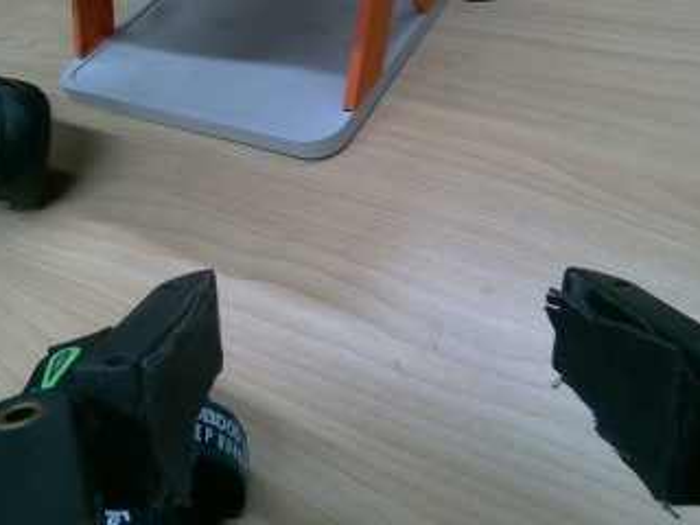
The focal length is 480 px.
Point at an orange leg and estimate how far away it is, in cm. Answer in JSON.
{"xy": [90, 29], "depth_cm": 36.0}
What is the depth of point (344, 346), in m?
0.21
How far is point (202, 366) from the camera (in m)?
0.09
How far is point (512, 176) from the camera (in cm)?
24.5
